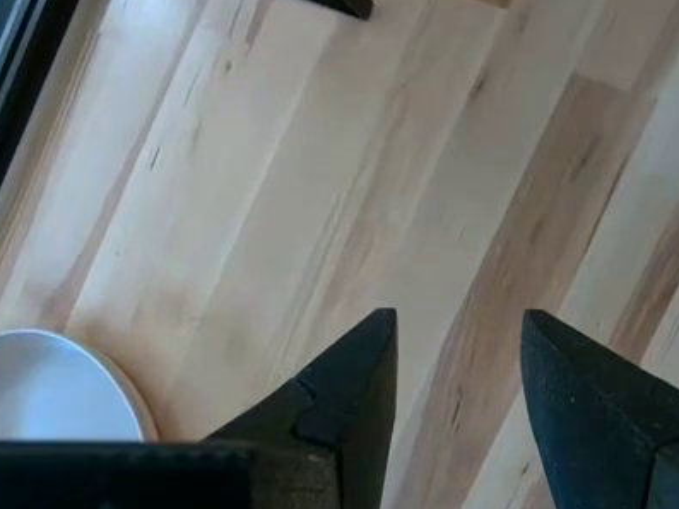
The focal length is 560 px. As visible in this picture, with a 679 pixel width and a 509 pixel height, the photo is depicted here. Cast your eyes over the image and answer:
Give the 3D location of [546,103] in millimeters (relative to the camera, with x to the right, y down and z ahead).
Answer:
(105, -77, 268)

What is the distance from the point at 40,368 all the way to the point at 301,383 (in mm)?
368

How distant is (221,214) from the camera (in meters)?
0.340

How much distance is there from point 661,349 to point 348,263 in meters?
0.163

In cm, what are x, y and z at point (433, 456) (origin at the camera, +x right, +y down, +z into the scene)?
(4.9, 10.4, 28.3)

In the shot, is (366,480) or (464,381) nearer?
(366,480)

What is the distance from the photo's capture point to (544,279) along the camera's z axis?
0.868 ft

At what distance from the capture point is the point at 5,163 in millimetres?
405

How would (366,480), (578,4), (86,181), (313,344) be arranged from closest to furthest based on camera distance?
(366,480) → (578,4) → (313,344) → (86,181)

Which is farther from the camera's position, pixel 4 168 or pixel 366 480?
pixel 4 168

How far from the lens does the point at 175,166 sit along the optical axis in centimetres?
35.4

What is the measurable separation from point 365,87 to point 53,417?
28.6 centimetres

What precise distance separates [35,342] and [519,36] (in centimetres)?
34.6

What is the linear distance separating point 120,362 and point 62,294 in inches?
2.48

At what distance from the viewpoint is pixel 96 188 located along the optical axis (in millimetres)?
377

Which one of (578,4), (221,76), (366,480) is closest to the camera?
(366,480)

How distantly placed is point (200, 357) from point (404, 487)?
139 millimetres

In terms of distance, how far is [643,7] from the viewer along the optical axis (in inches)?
9.87

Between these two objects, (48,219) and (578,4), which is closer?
(578,4)

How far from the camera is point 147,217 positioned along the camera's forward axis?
36.1 centimetres

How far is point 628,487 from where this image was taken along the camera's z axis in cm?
6.2

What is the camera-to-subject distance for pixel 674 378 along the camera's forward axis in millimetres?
239

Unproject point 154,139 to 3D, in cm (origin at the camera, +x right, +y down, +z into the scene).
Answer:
(-11.3, -7.2, 36.1)
